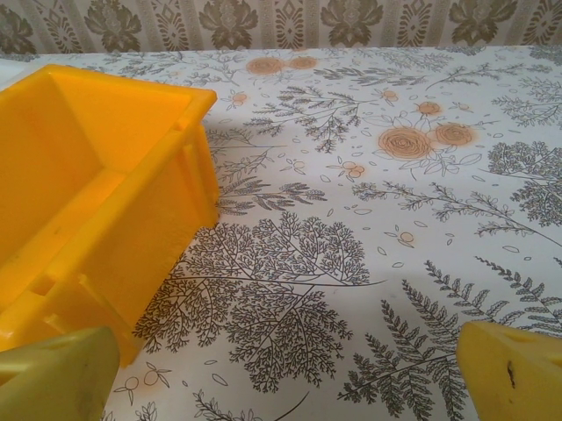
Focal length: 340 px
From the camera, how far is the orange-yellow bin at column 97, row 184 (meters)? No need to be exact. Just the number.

0.25

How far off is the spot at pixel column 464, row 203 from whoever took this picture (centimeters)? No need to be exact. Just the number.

22

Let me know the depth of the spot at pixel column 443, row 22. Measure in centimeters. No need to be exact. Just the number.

38

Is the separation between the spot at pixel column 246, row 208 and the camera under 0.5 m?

Yes.

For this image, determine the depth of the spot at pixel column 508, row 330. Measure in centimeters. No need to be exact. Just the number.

8

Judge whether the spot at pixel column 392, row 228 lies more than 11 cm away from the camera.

Yes.

